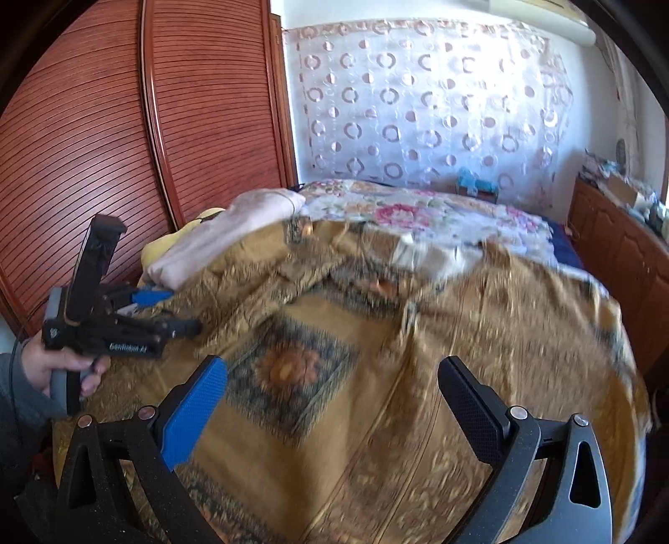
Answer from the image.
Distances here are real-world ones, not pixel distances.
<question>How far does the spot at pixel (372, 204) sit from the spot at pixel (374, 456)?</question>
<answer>Roughly 114.8 centimeters in a straight line.</answer>
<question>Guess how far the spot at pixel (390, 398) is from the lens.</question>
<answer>About 17.4 centimeters.</answer>
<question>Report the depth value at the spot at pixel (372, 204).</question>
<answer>About 116.5 centimeters from the camera.</answer>
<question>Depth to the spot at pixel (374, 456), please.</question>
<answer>The depth is 14.1 centimeters.</answer>
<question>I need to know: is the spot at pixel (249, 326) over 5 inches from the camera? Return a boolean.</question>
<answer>True</answer>
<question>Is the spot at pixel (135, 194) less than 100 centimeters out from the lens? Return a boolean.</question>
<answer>True</answer>
